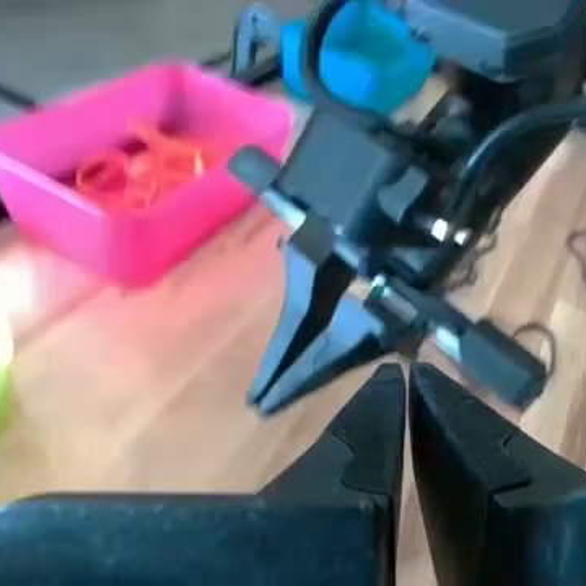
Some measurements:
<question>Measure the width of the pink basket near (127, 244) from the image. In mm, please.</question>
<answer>Maybe 197 millimeters.</answer>
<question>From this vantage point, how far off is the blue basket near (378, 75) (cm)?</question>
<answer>50.9 centimeters from the camera.</answer>
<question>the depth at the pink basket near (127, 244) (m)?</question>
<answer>Around 0.305 meters.</answer>
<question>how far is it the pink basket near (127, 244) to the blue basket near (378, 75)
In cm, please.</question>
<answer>About 31.4 centimeters, straight-line.</answer>
